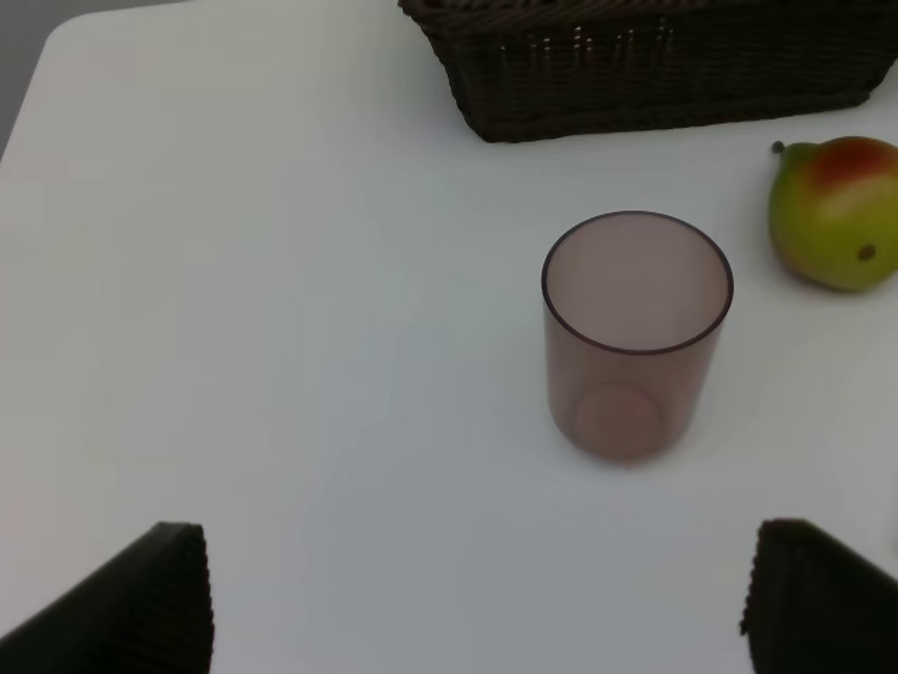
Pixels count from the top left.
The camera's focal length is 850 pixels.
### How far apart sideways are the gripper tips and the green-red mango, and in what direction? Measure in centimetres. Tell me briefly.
It comes to 17.6 cm right.

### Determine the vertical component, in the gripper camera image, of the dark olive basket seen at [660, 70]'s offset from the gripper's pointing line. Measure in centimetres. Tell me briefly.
2.9 cm up in the tool frame.

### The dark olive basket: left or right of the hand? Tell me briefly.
Right, as far as I can tell.

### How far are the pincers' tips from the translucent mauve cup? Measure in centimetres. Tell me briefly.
The translucent mauve cup is 26.8 cm away.

